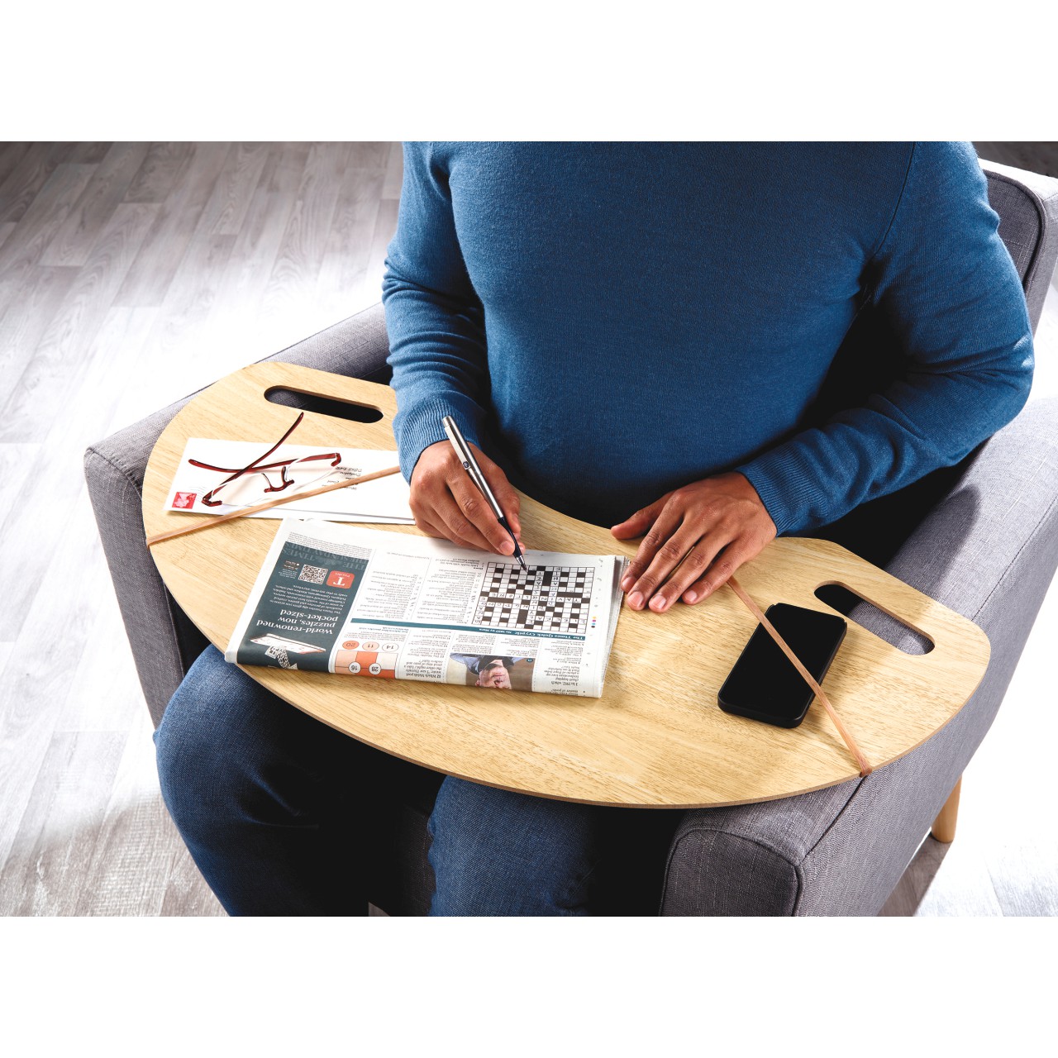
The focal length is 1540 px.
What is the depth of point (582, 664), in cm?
113.8
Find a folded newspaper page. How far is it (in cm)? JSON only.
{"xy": [431, 611], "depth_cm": 119.1}
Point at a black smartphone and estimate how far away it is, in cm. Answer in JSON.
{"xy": [775, 671], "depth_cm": 113.1}
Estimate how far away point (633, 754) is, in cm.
108.4
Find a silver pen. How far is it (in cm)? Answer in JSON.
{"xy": [478, 478], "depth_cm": 126.3}
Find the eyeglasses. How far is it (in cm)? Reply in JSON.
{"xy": [268, 474], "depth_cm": 134.9}
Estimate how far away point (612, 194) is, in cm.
119.9
